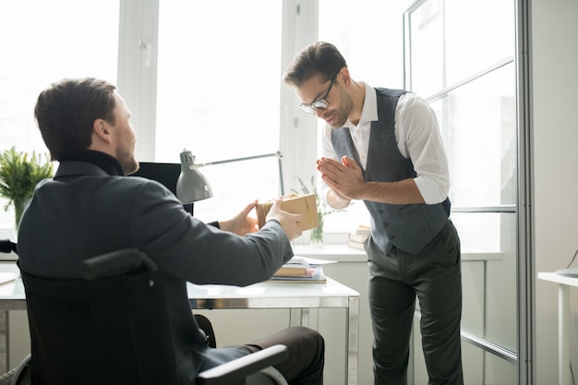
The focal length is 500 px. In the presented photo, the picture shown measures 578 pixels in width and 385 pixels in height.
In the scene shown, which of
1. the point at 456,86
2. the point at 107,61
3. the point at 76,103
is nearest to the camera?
the point at 76,103

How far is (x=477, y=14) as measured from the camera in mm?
2225

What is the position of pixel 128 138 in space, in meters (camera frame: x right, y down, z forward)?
(-0.39, -0.13, 1.21)

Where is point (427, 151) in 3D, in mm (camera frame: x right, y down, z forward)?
(480, -141, 1728)

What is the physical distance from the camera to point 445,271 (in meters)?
1.79

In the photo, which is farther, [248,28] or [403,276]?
[248,28]

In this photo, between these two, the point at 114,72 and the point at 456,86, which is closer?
the point at 456,86

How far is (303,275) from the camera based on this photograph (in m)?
1.79

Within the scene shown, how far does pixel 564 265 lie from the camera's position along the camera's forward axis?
103 inches

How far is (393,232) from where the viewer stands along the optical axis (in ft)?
6.08

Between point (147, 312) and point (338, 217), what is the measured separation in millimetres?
2284

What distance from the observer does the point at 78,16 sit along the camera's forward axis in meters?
2.83

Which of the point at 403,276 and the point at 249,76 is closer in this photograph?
the point at 403,276

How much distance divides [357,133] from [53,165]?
47.0 inches

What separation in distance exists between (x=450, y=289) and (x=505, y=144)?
2.08 feet

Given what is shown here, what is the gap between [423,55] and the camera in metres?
2.62

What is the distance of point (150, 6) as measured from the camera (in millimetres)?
2852

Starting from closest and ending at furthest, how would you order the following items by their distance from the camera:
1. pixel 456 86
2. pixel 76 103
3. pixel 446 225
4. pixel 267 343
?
1. pixel 76 103
2. pixel 267 343
3. pixel 446 225
4. pixel 456 86

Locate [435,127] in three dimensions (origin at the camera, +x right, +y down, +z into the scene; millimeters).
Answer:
(517, -228, 1755)

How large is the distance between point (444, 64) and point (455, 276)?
116 centimetres

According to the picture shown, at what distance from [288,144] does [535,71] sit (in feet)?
4.66

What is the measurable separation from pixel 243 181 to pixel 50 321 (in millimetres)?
2068

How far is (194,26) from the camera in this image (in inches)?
115
